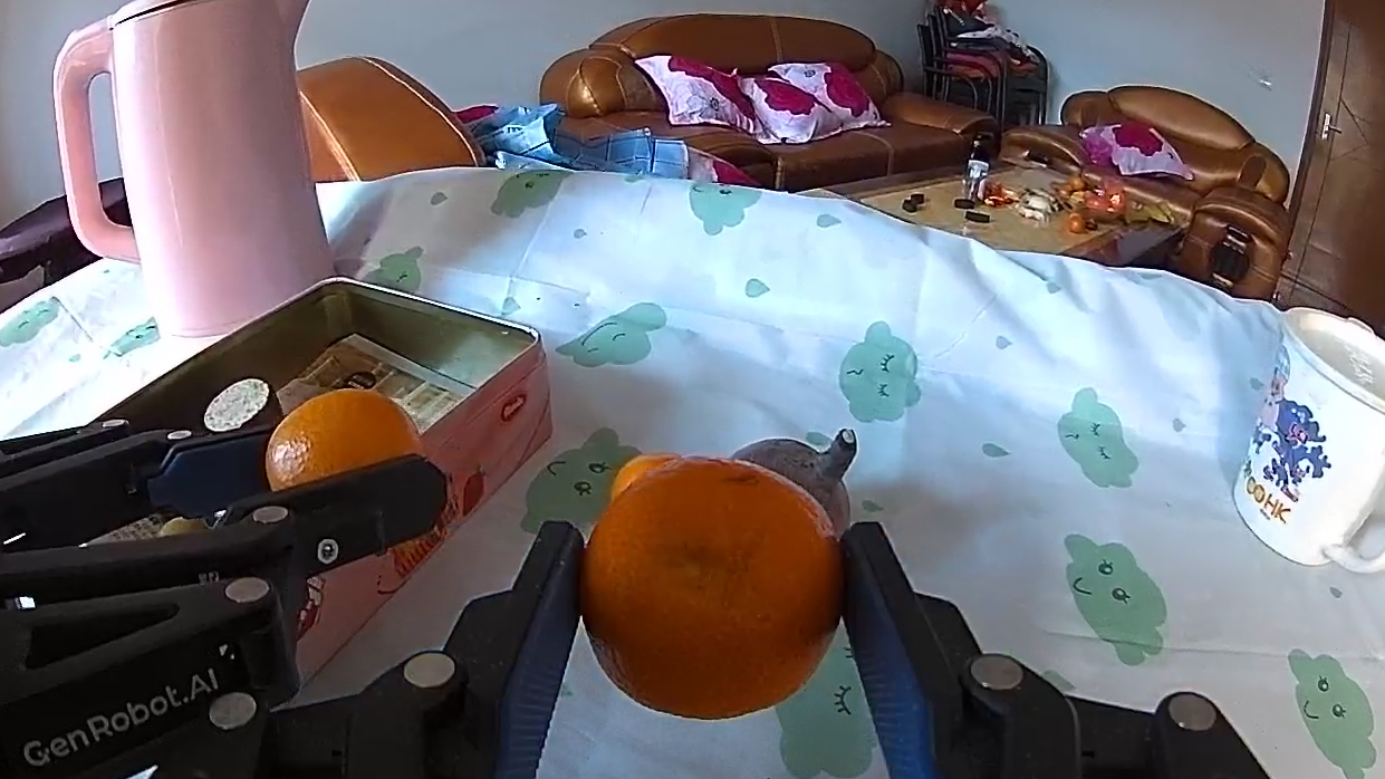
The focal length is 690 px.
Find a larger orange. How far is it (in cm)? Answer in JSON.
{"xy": [713, 561], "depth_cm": 10.3}
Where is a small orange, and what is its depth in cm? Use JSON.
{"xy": [342, 431], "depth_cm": 14.0}
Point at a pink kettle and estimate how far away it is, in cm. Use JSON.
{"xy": [224, 240], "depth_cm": 33.1}
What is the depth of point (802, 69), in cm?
287.6
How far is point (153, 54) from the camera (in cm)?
26.2
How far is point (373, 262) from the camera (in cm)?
43.9
